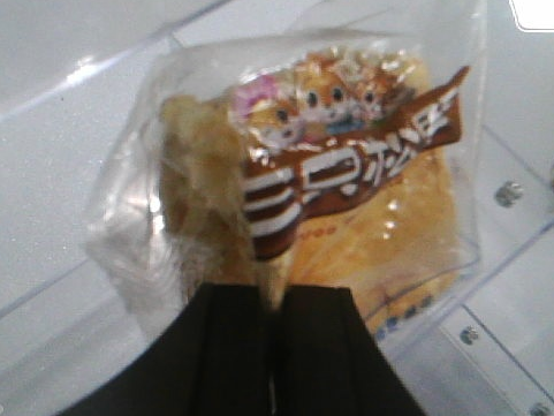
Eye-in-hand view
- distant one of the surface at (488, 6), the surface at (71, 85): The surface at (488, 6).
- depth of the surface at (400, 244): 0.145 m.
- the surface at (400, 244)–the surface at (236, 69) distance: 0.066 m.
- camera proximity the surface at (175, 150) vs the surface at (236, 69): The surface at (175, 150).
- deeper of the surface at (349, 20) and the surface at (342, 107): The surface at (349, 20).
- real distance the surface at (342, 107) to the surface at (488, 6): 0.312 m.
